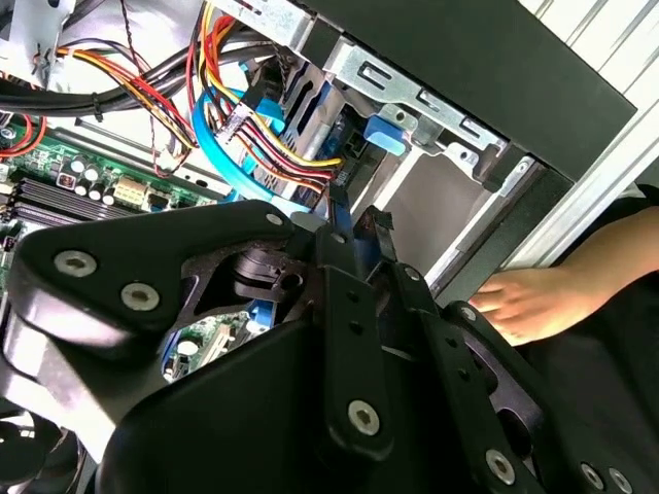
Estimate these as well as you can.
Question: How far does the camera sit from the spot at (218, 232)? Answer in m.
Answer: ~0.093m.

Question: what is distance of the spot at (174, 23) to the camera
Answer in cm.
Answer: ~25.9cm.

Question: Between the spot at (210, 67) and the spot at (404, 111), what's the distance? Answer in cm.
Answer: ~7.5cm.

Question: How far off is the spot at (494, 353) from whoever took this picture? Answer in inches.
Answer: ~4.2in.

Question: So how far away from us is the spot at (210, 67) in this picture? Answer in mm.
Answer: ~151mm.

